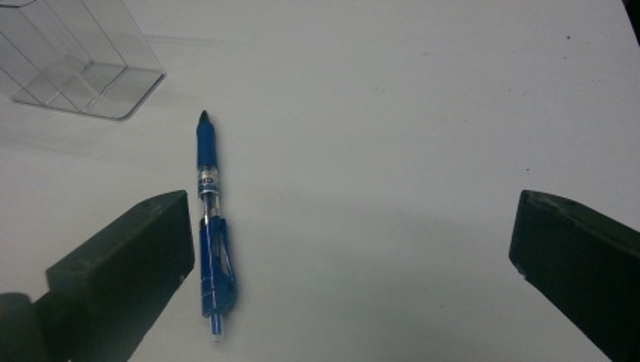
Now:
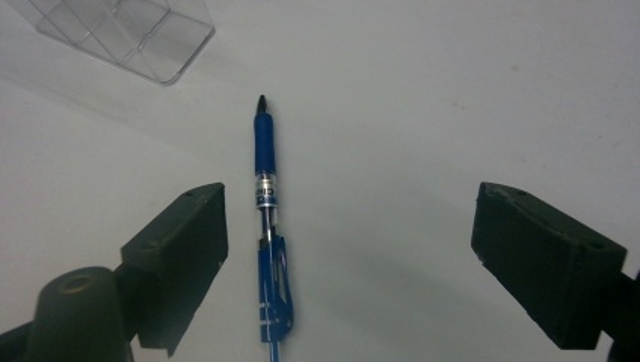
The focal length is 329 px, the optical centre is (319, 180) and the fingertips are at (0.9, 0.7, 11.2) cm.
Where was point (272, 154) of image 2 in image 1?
[214, 153]
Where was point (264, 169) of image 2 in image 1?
[205, 164]
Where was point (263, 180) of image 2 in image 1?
[202, 172]
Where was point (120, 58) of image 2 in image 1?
[82, 107]
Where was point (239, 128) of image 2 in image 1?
[187, 142]
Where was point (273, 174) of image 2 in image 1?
[215, 168]
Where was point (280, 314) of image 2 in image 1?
[220, 286]
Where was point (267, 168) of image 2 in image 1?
[208, 163]
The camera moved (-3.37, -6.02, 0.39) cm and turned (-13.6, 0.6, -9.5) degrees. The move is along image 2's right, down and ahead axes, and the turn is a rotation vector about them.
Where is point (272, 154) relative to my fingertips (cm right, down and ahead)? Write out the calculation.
Match in image 1: (214, 153)
Lens distortion: small
Without the rotation = (214, 153) rotated by (13.6, -0.6, 9.5) degrees = (217, 53)
Parallax in y = 53 − 154 = -101 px
Pixels from centre = 53 − 180 = -127 px
Depth = (focal length × move down − pixels from centre × move ahead) / parallax = (329 × (-6.02) − (-127) × 0.39) / (-101) = (-1980.58 − (-49.53)) / (-101) = -1931.05 / (-101) = 19.1 cm
Right of the camera = (x − centre x) × depth / focal length = (272 − 319) × 19.1 / 329 = -2.7 cm
Down from the camera = (y − centre y) × depth / focal length = (154 − 180) × 19.1 / 329 = -1.5 cm
From the fingertips = (right, down, depth) − fingertips = (-2.7, -1.5, 19.1) − (0.9, 0.7, 11.2) = (-3.6, -2.2, 7.9) cm
Would closing now pinch that exact spot? no
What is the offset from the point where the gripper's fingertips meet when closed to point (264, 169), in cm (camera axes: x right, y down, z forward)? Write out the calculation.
Match in image 1: (205, 164)
Lens distortion: small
Without the rotation = (205, 164) rotated by (13.6, -0.6, 9.5) degrees = (207, 63)
Parallax in y = 63 − 169 = -106 px
Pixels from centre = 63 − 180 = -117 px
Depth = (focal length × move down − pixels from centre × move ahead) / parallax = (329 × (-6.02) − (-117) × 0.39) / (-106) = (-1980.58 − (-45.63)) / (-106) = -1934.95 / (-106) = 18.3 cm
Right of the camera = (x − centre x) × depth / focal length = (264 − 319) × 18.3 / 329 = -3.1 cm
Down from the camera = (y − centre y) × depth / focal length = (169 − 180) × 18.3 / 329 = -0.6 cm
From the fingertips = (right, down, depth) − fingertips = (-3.1, -0.6, 18.3) − (0.9, 0.7, 11.2) = (-4.0, -1.3, 7.1) cm
Would closing now pinch that exact spot? no
